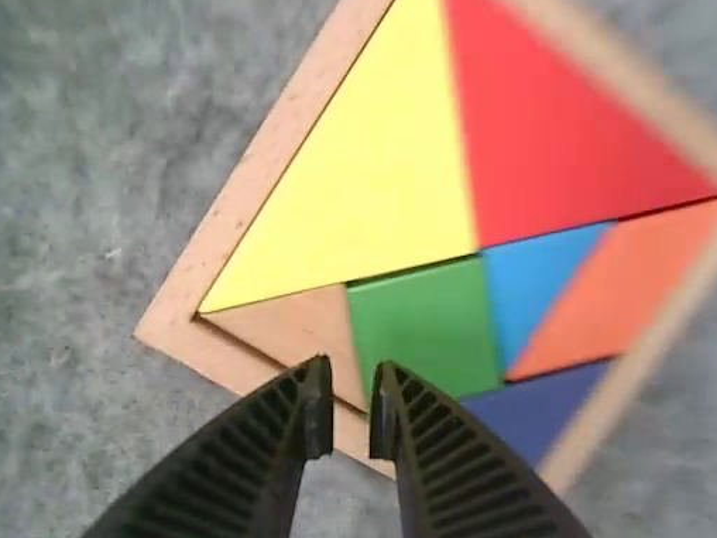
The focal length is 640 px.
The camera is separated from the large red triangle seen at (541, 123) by 18.1 centimetres.
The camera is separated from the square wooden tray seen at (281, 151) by 17.0 centimetres.
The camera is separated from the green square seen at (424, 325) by 18.1 centimetres.
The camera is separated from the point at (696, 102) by 19.2 centimetres.
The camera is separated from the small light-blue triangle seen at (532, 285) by 18.6 centimetres.
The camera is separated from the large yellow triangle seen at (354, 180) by 17.3 centimetres.
